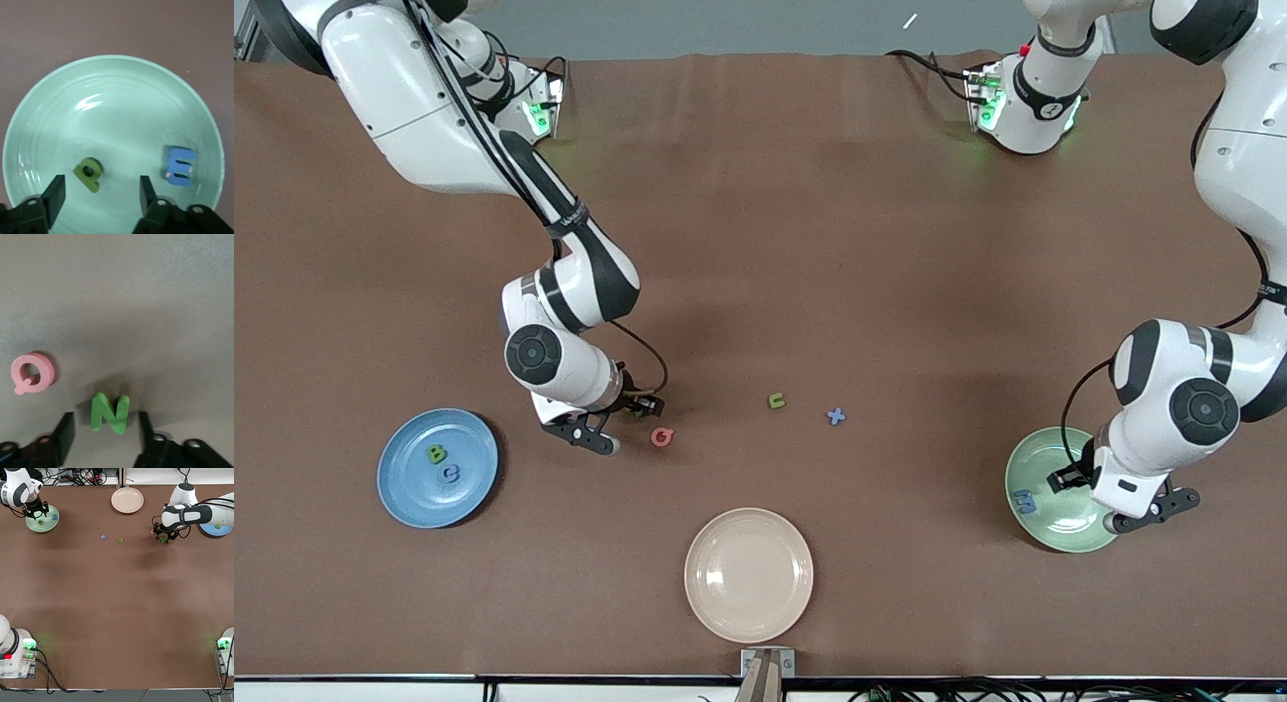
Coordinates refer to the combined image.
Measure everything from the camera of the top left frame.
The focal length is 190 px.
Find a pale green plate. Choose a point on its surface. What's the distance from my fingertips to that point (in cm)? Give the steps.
Where the fingertips would meet: pixel (101, 190), depth ≈ 16.4 cm
Pale green plate: pixel (53, 97), depth ≈ 17.8 cm
Forward = object depth - fingertip depth = 17.8 - 16.4 = 1.4 cm
Right of the fingertips ≈ -4.6 cm
Down from the fingertips ≈ -8.3 cm
Total distance = √(forward² + right² + down²) = √(1.4² + (-4.6)² + (-8.3)²) = 9.6 cm
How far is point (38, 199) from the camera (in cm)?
11.7
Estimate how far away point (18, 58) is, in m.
0.191
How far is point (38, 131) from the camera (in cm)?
18.3
